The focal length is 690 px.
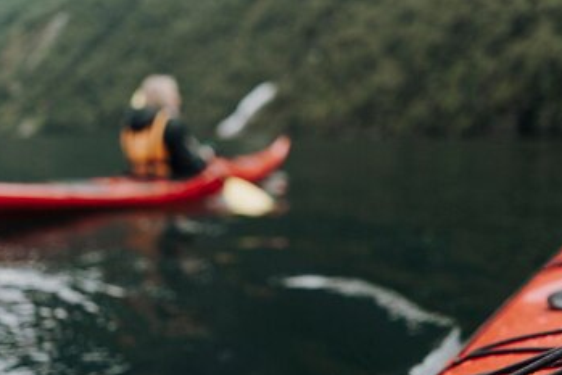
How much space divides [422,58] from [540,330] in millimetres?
55990

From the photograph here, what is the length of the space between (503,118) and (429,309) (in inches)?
1552

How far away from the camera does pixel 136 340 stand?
192 inches

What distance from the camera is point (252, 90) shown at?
255ft

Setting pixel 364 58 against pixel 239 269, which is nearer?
pixel 239 269

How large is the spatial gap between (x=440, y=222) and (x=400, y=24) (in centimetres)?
5978

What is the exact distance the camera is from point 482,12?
56332 millimetres

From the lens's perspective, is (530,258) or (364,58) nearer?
(530,258)

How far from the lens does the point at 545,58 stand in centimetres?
4443

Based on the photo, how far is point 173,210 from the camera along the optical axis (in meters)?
10.1

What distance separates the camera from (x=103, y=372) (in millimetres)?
4246

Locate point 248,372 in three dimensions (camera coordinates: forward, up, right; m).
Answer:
(4.36, -1.18, -0.20)

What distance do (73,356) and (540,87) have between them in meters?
43.1

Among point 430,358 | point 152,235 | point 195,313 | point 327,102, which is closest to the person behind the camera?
point 430,358

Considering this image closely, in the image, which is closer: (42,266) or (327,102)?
(42,266)

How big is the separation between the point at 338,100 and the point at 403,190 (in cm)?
4819

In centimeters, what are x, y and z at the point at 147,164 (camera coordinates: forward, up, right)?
(1047, 34, -203)

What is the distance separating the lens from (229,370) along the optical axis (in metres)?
4.38

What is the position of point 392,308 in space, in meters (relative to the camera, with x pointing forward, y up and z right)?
(5.78, -1.02, 0.93)

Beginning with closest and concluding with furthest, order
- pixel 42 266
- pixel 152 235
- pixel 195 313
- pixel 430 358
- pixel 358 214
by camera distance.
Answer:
pixel 430 358, pixel 195 313, pixel 42 266, pixel 152 235, pixel 358 214

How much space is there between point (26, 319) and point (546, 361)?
424cm

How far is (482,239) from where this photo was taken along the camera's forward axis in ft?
28.5

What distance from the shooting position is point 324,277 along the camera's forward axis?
6782mm
